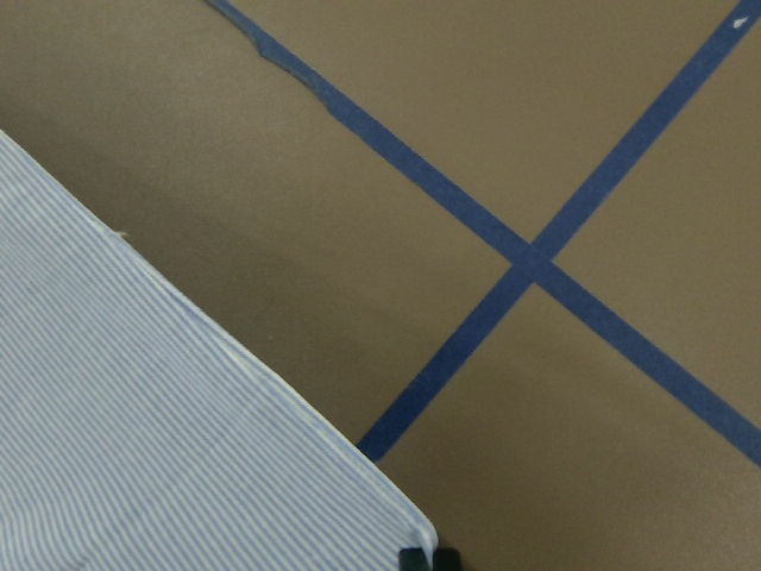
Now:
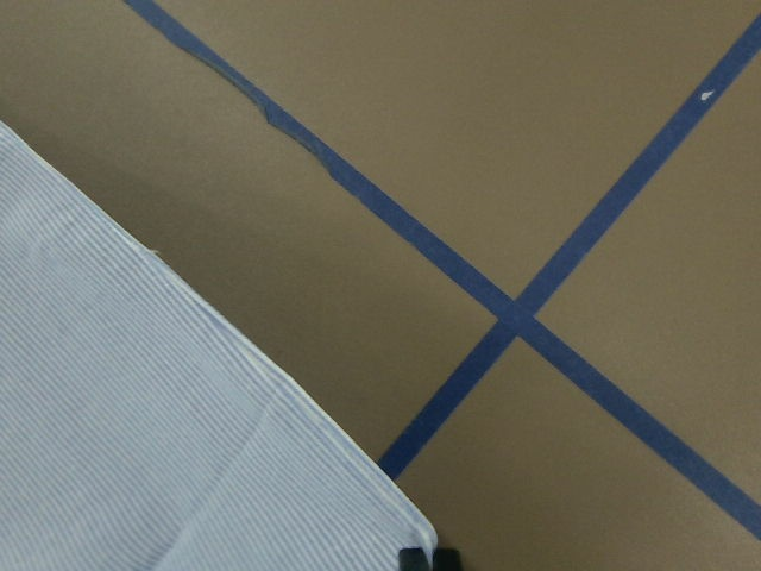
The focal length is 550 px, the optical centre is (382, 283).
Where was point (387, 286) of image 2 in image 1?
[389, 229]
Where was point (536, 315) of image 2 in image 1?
[555, 260]
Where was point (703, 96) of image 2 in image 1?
[736, 24]
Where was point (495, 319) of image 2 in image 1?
[508, 264]
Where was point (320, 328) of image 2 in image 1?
[316, 276]
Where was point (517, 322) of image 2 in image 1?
[533, 268]
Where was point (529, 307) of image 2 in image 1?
[547, 251]
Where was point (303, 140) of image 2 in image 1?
[298, 74]
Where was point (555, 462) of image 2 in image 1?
[576, 419]
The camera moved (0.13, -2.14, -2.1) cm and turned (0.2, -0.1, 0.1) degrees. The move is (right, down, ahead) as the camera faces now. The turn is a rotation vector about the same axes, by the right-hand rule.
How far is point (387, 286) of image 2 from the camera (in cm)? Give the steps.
In image 1: (389, 229)
Lens distortion: small
With the camera's turn undone = (389, 229) rotated by (-0.2, 0.1, -0.1) degrees = (390, 231)
Parallax in y = 231 - 286 = -55 px
Pixels from centre = 231 - 283 = -52 px
Depth = (focal length × move down - pixels from centre × move ahead) / parallax = (550 × (-2.14) - (-52) × (-2.1)) / (-55) = (-1177 - 109.2) / (-55) = -1286.2 / (-55) = 23.4 cm
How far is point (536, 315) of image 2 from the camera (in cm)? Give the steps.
In image 1: (555, 260)
Lens distortion: small
With the camera's turn undone = (555, 260) rotated by (-0.2, 0.1, -0.1) degrees = (556, 262)
Parallax in y = 262 - 315 = -53 px
Pixels from centre = 262 - 283 = -21 px
Depth = (focal length × move down - pixels from centre × move ahead) / parallax = (550 × (-2.14) - (-21) × (-2.1)) / (-53) = (-1177 - 44.1) / (-53) = -1221.1 / (-53) = 23.0 cm
